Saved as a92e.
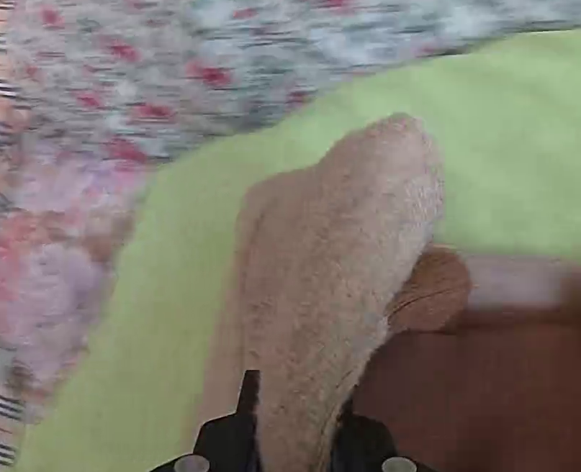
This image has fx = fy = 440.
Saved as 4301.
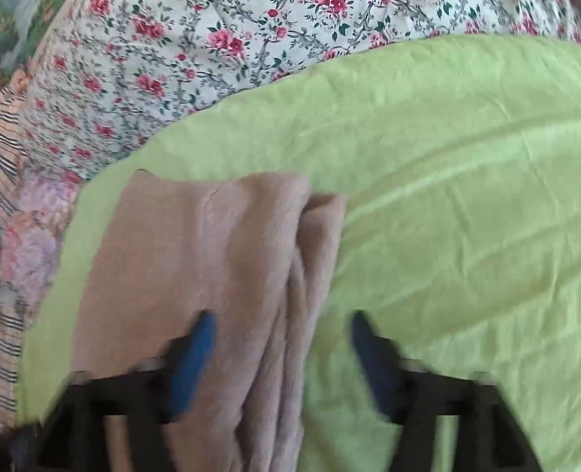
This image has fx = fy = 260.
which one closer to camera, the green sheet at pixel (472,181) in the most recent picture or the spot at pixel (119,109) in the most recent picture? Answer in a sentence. The green sheet at pixel (472,181) in the most recent picture is nearer the lens.
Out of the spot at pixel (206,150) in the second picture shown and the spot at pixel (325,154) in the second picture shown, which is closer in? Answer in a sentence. The spot at pixel (325,154) in the second picture shown is nearer.
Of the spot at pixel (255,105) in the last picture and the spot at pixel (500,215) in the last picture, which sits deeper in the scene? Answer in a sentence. That's the spot at pixel (255,105) in the last picture.
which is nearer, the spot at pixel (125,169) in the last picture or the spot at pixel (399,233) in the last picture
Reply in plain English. The spot at pixel (399,233) in the last picture, I think.
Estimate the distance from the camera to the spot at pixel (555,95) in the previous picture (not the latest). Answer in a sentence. The camera is 8.5 inches from the spot at pixel (555,95) in the previous picture (not the latest).
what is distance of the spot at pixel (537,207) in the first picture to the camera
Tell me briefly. 8.3 inches or so.
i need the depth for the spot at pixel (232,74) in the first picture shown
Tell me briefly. 15.2 inches from the camera.
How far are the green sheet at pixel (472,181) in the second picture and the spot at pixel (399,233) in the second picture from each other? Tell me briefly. Close to 3.0 inches.
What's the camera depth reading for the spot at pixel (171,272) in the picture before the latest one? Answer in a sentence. The camera is 17.5 inches from the spot at pixel (171,272) in the picture before the latest one.
